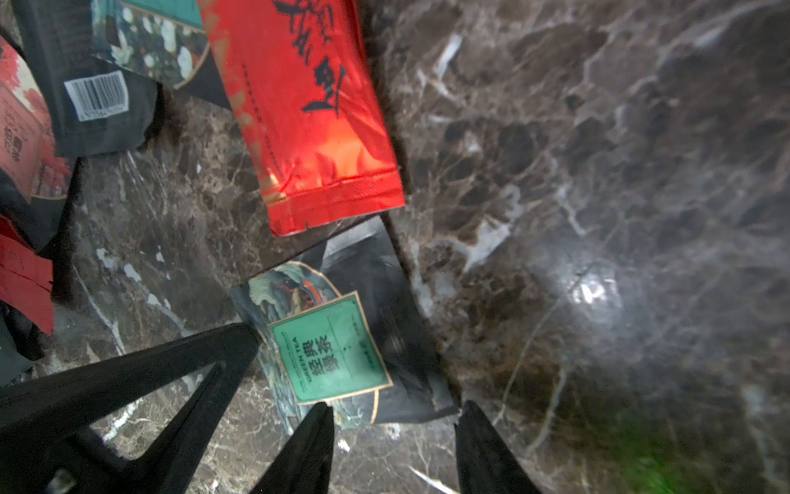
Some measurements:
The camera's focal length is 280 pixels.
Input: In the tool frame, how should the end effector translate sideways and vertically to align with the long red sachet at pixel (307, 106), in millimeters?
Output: 27 millimetres left, then 87 millimetres up
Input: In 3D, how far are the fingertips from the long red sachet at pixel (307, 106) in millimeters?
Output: approximately 97 millimetres
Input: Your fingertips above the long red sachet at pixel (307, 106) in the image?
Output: no
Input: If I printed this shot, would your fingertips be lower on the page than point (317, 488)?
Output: no
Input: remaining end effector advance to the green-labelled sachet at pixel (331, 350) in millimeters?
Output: approximately 26 millimetres
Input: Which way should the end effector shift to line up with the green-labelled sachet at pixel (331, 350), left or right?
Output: left
